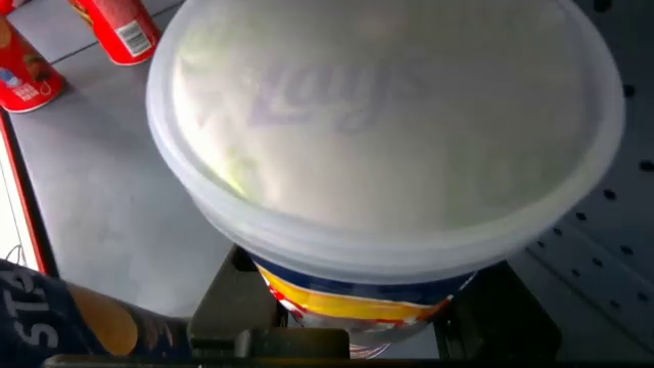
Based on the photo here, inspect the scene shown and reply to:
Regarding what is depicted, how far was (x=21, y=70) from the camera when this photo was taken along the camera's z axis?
33.7 centimetres

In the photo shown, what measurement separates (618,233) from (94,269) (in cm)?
33.9

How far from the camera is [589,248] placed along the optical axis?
0.188 meters

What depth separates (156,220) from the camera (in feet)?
0.904

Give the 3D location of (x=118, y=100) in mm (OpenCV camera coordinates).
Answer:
(-222, -90, 362)

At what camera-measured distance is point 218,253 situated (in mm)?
254

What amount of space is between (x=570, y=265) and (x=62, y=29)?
621 mm

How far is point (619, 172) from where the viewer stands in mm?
152

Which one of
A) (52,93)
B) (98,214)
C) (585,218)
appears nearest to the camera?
(585,218)

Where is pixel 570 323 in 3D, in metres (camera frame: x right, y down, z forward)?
(0.151, 0.085, 0.204)

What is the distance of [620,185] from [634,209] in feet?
0.044

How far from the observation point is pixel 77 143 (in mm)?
332

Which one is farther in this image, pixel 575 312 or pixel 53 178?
pixel 53 178

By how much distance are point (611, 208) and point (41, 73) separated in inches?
19.48

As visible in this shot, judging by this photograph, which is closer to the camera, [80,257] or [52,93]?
[80,257]

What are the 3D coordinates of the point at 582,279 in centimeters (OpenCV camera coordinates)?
(15.8, 5.8, 20.4)

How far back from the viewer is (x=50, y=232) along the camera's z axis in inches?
10.98

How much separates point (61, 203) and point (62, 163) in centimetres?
4.9

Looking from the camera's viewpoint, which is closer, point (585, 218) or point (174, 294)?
point (585, 218)

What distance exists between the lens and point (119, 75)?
1.268 feet

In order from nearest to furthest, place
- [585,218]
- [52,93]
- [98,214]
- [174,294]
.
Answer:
[585,218], [174,294], [98,214], [52,93]

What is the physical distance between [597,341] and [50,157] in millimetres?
459

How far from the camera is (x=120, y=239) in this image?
0.884 feet
